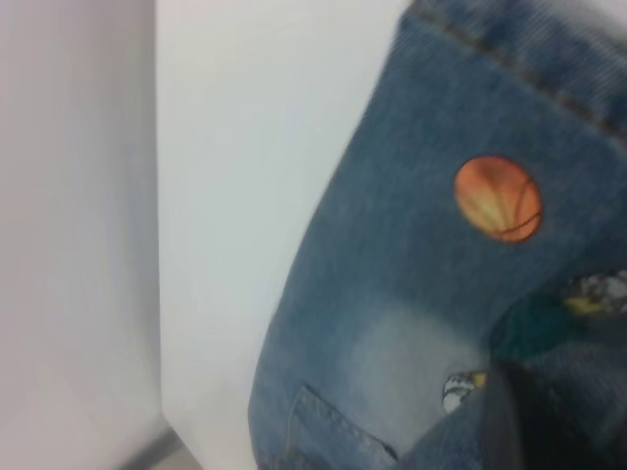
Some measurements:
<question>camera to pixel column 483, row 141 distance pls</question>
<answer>0.14 m</answer>
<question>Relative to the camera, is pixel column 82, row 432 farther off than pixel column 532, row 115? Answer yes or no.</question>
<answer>Yes</answer>
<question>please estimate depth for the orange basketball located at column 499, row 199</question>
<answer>0.14 m</answer>
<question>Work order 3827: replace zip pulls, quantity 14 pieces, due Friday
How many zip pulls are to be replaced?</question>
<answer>14 pieces</answer>
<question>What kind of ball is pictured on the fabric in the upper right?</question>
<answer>Basketball</answer>
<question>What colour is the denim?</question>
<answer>Blue</answer>
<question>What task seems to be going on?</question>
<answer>A denim garment seems to be being handled on a white surface, perhaps to fold it.</answer>
